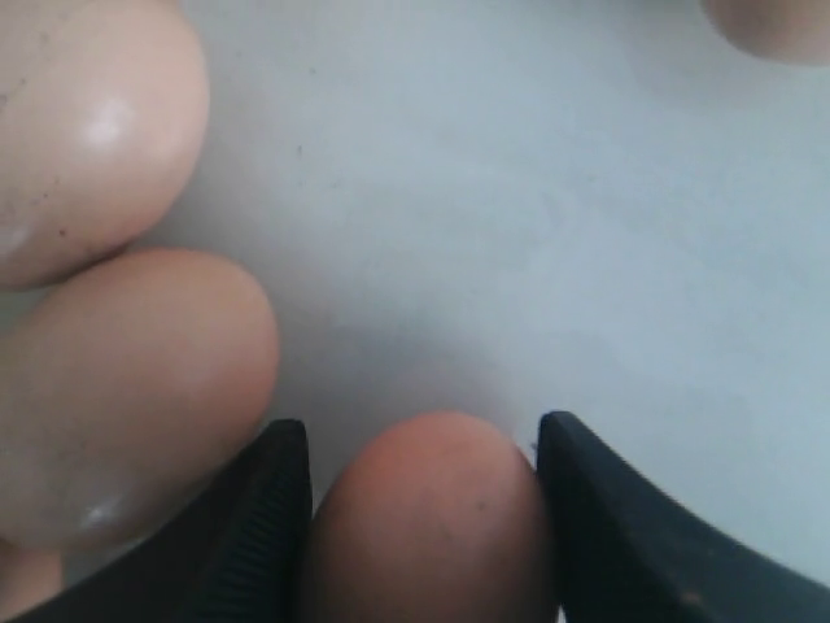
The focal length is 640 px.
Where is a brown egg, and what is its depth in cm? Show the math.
Position in the image: (136, 375)
Opposite edges: (138, 252), (138, 534)
Size in pixels = 534 − 252 = 282 px
Actual size ≈ 4.2 cm
Distance from the camera = focal length × actual size ÷ size in pixels = 640 × 4.2 ÷ 282 = 9.5 cm
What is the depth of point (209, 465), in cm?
9.5
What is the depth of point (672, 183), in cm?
12.6
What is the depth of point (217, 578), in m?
0.070
